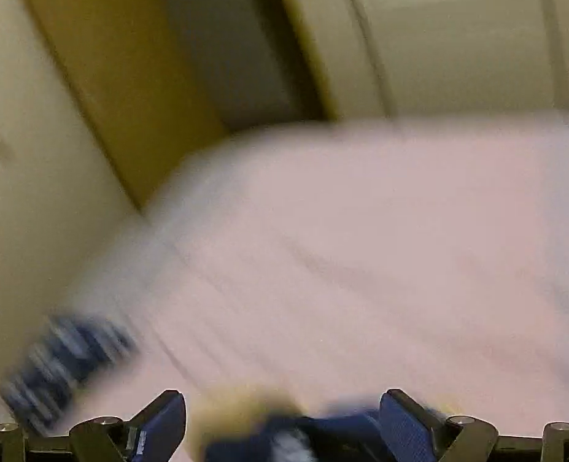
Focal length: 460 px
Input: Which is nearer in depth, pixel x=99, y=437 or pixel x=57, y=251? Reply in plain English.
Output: The nearer to the camera, of pixel x=99, y=437 and pixel x=57, y=251, is pixel x=99, y=437.
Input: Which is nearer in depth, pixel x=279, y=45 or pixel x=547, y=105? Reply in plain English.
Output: The nearer to the camera, of pixel x=279, y=45 and pixel x=547, y=105, is pixel x=547, y=105.
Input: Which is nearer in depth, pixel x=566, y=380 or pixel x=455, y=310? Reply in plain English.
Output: The nearer to the camera, of pixel x=566, y=380 and pixel x=455, y=310, is pixel x=566, y=380.
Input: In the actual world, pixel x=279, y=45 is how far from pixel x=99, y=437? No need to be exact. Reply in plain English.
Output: A straight line from pixel x=279, y=45 to pixel x=99, y=437 would be 283 cm long.
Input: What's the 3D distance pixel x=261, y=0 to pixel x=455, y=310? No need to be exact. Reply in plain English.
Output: The estimated distance from pixel x=455, y=310 to pixel x=261, y=0 is 233 cm.
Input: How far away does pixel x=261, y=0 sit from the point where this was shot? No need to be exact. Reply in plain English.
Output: Looking through the camera, pixel x=261, y=0 is about 252 cm away.
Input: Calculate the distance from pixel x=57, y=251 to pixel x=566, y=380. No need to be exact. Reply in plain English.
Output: The Euclidean distance from pixel x=57, y=251 to pixel x=566, y=380 measures 194 cm.
